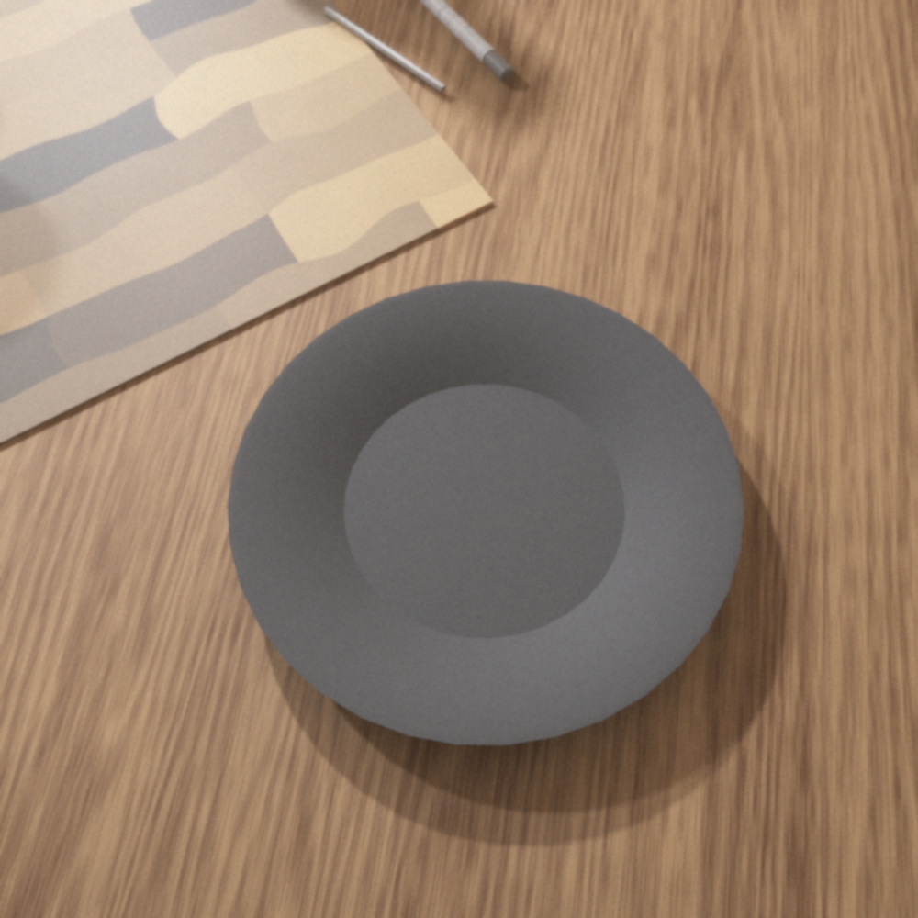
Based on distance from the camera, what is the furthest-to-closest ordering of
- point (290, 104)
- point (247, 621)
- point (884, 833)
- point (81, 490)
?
point (290, 104) → point (81, 490) → point (247, 621) → point (884, 833)

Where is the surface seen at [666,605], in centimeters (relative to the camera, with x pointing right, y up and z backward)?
(6.4, -4.5, -33.6)

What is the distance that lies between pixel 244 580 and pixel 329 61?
242 mm

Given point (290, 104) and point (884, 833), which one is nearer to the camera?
point (884, 833)

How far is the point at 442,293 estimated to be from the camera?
0.390 m

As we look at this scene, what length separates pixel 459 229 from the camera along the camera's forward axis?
0.424 m

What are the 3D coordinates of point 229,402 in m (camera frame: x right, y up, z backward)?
(-0.082, 0.020, -0.390)

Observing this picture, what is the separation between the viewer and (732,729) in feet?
1.086

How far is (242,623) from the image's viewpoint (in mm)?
351

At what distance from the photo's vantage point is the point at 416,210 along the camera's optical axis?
0.426 m

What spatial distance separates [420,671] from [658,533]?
88 mm

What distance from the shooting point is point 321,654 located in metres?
0.331

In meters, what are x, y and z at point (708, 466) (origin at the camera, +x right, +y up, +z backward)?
(0.081, -0.003, -0.356)

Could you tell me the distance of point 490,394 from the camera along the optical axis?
15.11 inches

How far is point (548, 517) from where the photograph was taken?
1.185 feet

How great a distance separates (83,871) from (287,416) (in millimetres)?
153

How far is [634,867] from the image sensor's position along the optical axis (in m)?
0.313

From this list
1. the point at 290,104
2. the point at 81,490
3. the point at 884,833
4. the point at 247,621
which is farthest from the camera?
the point at 290,104

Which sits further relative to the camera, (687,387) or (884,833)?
(687,387)

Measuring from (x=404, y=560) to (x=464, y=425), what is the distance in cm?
5.4

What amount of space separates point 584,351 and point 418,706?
13.7cm
